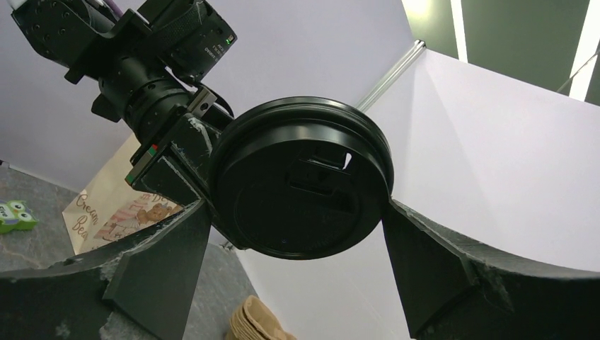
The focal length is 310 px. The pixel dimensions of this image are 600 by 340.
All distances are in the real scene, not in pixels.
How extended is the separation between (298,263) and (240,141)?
83.1cm

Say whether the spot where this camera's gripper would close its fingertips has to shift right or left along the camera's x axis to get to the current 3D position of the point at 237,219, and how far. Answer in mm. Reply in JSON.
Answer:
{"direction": "left", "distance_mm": 27}

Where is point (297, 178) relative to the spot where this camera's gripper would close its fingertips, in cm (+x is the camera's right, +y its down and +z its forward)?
(0.1, -1.4, -2.2)

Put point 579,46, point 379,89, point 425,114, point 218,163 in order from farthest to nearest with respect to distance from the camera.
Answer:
point 579,46
point 379,89
point 425,114
point 218,163

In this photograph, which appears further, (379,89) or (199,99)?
(379,89)

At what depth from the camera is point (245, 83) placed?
0.789 meters

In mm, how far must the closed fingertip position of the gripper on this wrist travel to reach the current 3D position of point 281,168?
32

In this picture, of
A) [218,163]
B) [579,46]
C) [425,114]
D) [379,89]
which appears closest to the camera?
[218,163]

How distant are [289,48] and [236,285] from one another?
2.138 feet

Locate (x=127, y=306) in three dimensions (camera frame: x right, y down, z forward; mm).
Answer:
(-43, 34, 76)

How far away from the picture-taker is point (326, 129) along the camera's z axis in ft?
0.393

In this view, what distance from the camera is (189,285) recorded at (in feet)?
0.390

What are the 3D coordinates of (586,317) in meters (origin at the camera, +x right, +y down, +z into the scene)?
(0.045, 0.023, 0.047)

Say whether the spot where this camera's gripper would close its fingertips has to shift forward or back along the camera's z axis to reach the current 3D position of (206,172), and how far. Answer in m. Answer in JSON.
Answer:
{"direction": "forward", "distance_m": 0.026}

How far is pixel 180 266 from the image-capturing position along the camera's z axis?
11.0cm

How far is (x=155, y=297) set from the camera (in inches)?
3.58

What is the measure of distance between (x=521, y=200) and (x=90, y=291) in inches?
32.37

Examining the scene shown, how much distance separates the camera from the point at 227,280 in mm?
829

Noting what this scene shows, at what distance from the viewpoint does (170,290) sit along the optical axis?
0.102 m

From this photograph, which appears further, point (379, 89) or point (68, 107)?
point (379, 89)

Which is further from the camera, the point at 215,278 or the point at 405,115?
the point at 405,115

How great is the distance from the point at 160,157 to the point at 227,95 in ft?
2.059

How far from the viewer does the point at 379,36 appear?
3.040 feet

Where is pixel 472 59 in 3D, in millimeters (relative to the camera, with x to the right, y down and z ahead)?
(1439, -926, 2513)

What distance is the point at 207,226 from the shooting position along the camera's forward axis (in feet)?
0.469

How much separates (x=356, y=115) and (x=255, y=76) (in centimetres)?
71.4

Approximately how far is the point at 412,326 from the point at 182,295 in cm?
8.4
